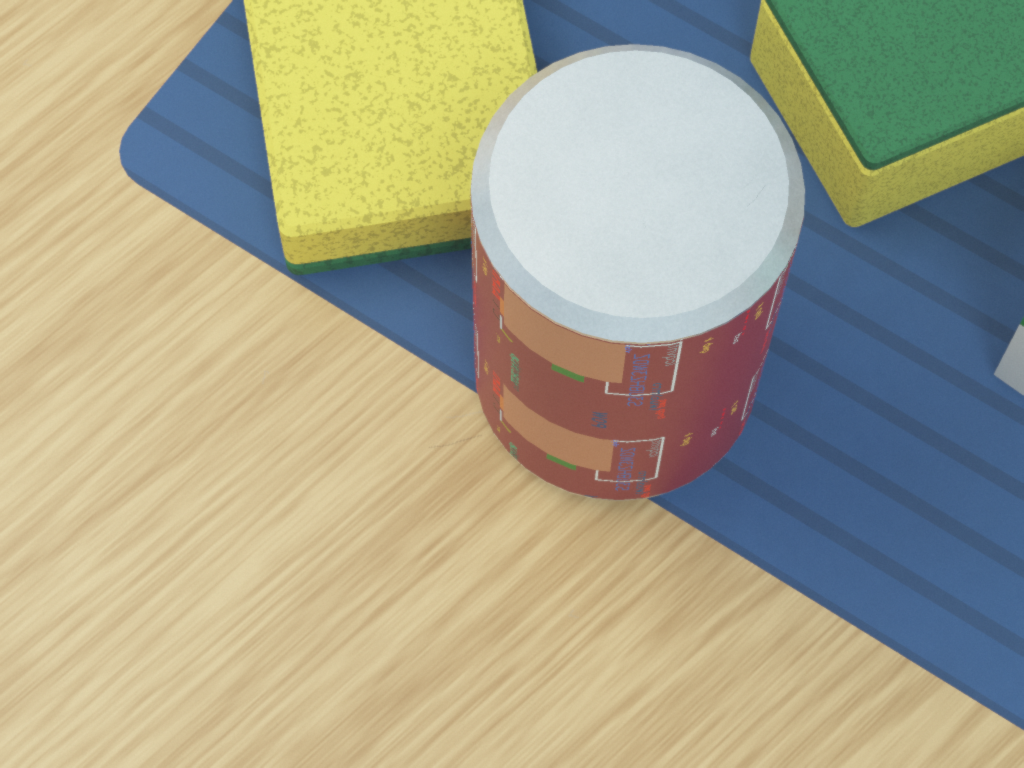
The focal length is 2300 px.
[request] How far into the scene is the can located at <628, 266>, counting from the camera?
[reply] That's 49.7 cm.
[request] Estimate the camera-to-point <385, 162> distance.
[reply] Maybe 60.1 cm.
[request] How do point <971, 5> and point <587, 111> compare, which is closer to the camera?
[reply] Closer: point <587, 111>
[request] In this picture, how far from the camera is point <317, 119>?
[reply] Maybe 60.5 cm.
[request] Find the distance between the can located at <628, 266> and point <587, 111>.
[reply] I'd say 3.9 cm.
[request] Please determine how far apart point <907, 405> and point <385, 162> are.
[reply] It comes to 15.1 cm.
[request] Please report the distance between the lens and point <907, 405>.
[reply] Approximately 60.4 cm.
